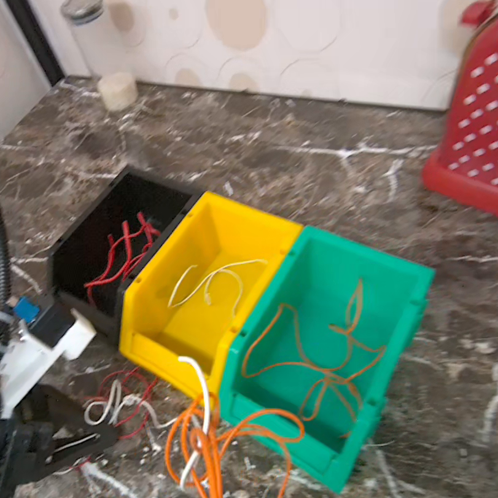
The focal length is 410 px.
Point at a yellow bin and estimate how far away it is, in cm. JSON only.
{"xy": [227, 235], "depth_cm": 47.3}
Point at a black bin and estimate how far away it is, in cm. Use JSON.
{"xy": [137, 194], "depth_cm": 52.3}
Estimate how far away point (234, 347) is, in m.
0.342
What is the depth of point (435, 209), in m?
0.475
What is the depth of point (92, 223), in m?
0.484
